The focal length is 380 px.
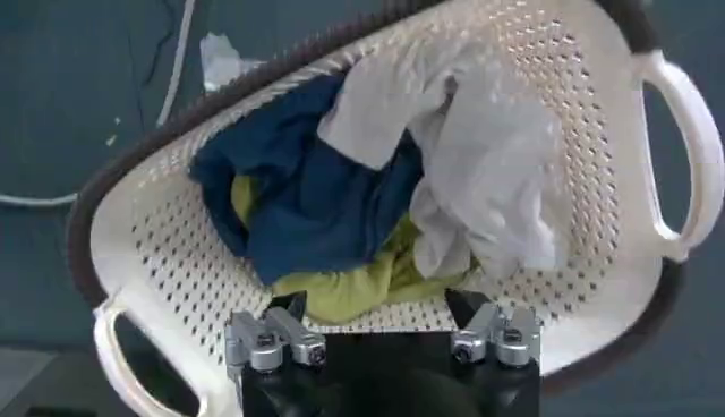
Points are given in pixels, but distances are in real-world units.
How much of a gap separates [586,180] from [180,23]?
16.78 inches

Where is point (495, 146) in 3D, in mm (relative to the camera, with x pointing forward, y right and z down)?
(290, 103, -52)

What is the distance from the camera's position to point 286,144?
1.024ft

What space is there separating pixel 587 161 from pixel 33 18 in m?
0.554

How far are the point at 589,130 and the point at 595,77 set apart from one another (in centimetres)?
4.0

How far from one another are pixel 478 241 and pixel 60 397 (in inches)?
20.82

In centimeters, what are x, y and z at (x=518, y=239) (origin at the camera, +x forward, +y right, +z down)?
(29.5, 12.2, 2.1)

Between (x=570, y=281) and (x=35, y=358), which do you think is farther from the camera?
(x=35, y=358)

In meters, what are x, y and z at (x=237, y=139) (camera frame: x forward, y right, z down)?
(0.301, -0.102, -0.059)

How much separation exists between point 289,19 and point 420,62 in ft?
0.659

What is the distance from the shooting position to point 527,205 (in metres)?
0.285

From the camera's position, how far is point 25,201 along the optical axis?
1.444 feet

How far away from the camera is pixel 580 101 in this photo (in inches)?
9.77

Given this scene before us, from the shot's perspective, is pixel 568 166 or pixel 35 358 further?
pixel 35 358

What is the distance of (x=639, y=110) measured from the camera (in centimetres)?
20.9

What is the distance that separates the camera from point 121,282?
250mm

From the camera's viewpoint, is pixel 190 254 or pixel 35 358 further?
pixel 35 358

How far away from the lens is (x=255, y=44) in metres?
0.412

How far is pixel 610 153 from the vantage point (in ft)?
0.803

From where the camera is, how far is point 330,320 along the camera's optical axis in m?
0.396

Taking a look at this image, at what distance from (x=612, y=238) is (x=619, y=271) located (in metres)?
0.024
